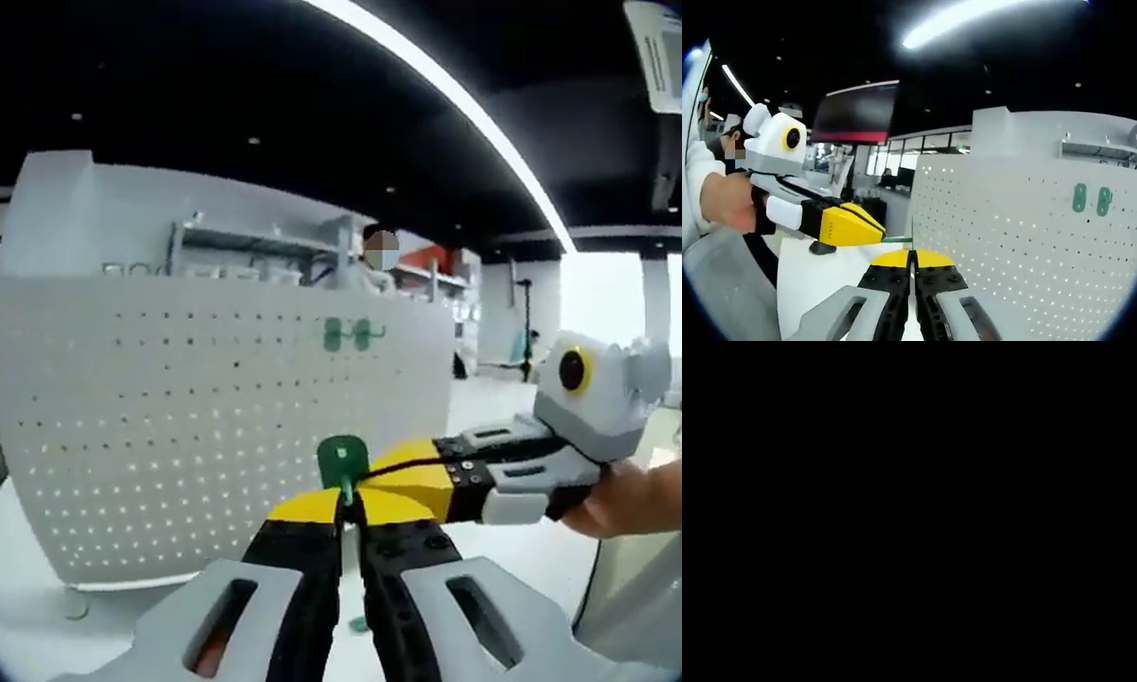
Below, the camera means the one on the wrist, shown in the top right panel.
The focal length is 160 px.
the spot at pixel (905,56) further from lens than the spot at pixel (988,284)
Answer yes or no. yes
I want the depth gap: how far behind the spot at pixel (821,211) is the spot at pixel (973,177)? Answer in a sentence. In this image, the spot at pixel (973,177) is behind the spot at pixel (821,211) by roughly 0.22 metres.
Measure how much further back the spot at pixel (958,129) is relative to the spot at pixel (948,55). Answer in a sentence. Relative to the camera, the spot at pixel (958,129) is deeper than the spot at pixel (948,55) by 2.04 metres.
